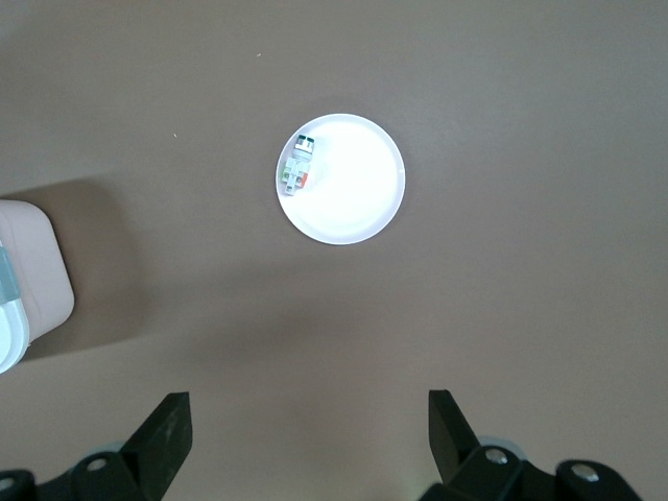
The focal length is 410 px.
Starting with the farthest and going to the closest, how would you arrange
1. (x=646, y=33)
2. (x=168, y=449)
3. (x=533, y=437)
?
(x=533, y=437) → (x=646, y=33) → (x=168, y=449)

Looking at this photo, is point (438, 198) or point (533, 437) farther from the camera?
point (533, 437)

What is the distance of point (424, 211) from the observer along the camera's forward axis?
1.954 feet

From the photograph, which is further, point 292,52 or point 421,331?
point 421,331

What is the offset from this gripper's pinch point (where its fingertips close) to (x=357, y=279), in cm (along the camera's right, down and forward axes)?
(4.3, -1.9, 44.9)

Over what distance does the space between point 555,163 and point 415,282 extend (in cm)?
26.5

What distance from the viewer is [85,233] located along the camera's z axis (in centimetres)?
61.2

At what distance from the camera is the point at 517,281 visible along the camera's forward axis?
1.991ft

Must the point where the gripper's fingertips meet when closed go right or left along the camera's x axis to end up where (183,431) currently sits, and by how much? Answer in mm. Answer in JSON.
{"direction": "left", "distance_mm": 44}

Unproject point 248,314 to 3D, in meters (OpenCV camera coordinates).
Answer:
(-0.135, 0.097, 0.624)

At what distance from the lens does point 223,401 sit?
25.40 inches

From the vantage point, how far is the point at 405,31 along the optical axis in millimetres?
560

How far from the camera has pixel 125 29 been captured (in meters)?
0.568

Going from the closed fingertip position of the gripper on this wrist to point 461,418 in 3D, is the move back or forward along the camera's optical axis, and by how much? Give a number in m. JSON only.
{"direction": "back", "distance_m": 0.038}

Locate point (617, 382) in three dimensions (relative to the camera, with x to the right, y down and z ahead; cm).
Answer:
(44.0, 20.4, 62.6)

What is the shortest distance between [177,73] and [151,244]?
25.4cm

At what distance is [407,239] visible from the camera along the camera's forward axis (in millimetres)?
602

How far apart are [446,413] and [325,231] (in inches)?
18.88

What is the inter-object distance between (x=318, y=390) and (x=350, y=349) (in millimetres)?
85

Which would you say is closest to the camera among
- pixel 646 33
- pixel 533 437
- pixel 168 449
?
pixel 168 449

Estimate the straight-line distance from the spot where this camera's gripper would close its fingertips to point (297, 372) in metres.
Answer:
0.491

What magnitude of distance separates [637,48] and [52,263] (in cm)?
88.1

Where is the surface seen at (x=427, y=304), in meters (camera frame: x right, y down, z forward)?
(0.138, 0.079, 0.615)

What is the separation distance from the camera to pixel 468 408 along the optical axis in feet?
2.091

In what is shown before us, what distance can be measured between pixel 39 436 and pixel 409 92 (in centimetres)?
80.5

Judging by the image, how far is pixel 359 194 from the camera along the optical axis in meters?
0.592

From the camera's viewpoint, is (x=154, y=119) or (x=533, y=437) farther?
(x=533, y=437)
